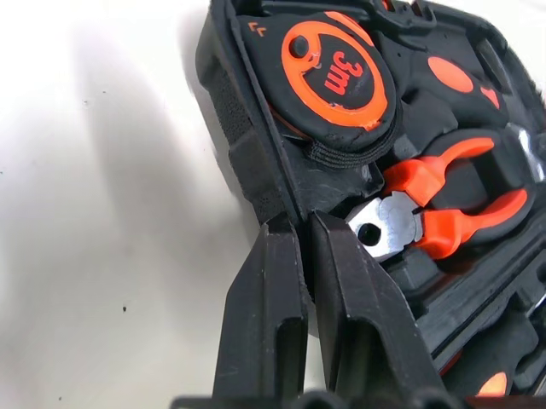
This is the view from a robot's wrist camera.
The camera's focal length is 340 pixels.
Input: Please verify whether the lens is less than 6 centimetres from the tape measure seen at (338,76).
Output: No.
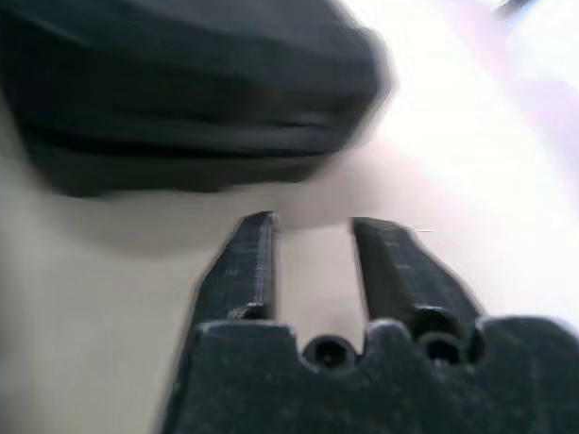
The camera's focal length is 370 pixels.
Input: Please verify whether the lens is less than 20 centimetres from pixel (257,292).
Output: Yes.
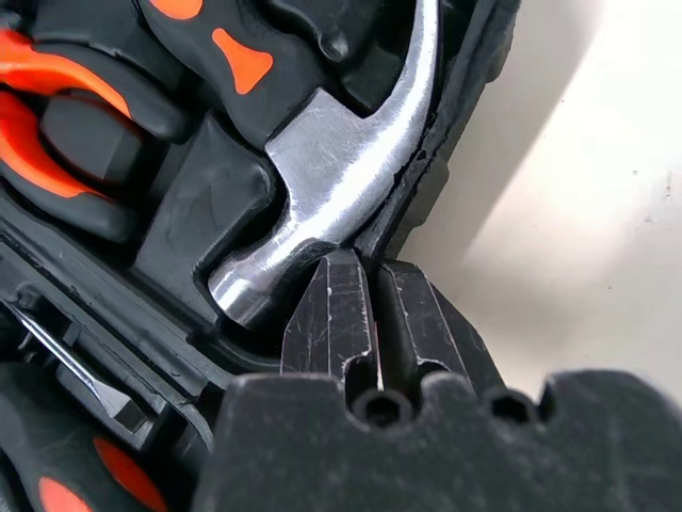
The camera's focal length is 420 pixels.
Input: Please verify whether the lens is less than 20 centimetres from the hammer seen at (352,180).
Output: Yes.
